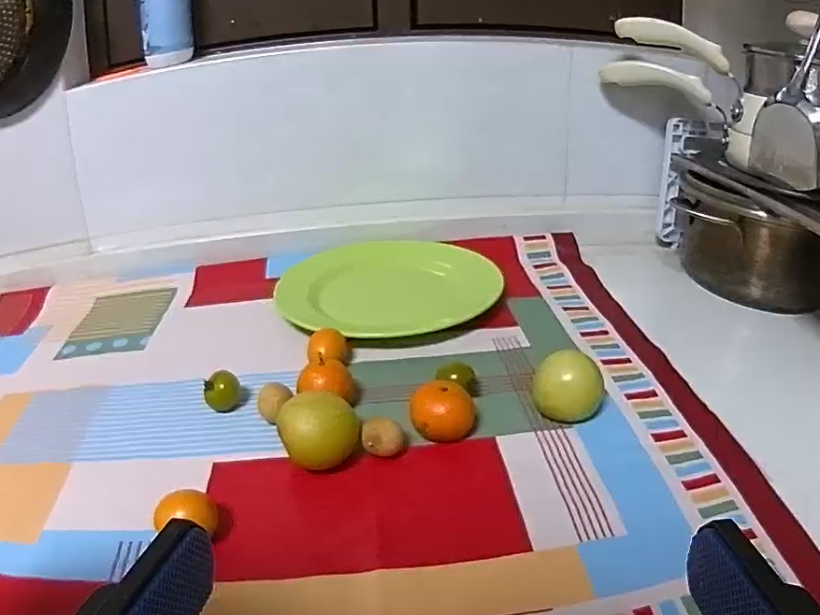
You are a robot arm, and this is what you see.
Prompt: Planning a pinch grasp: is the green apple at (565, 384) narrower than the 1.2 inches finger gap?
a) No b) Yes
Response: a

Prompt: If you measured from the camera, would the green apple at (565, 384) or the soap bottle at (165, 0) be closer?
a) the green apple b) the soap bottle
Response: a

